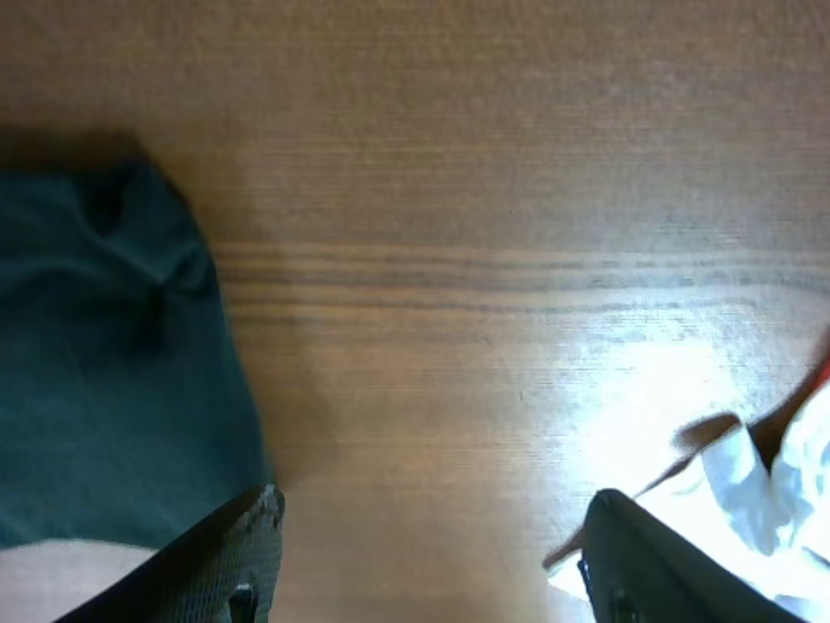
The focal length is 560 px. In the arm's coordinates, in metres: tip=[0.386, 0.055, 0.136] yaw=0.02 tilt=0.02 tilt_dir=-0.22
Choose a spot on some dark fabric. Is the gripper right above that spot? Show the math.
Dark fabric: pixel (73, 421)
Spot straight below the gripper: (427, 245)
Gap right in the image ≈ -0.156 m
Gap up in the image ≈ -0.075 m
Image right, in the arm's axes = (cos(yaw), sin(yaw)) = (cos(0.02), sin(0.02)) = (1.000, 0.020)
Image up, in the arm's axes = (-sin(yaw), cos(yaw)) = (-0.020, 1.000)
Move = gap right · image right + gap up · image up = -0.156 · (1.000, 0.020) + (-0.075) · (-0.020, 1.000) = (-0.154, -0.078) m
Goal = tip + move = (0.386, 0.055) + (-0.154, -0.078) = (0.232, -0.023) m
Distance to move = √((-0.154)² + (-0.078)²) = 0.173 m
Lined up (within 0.02 m)? 0.173 ≥ 0.02, so no
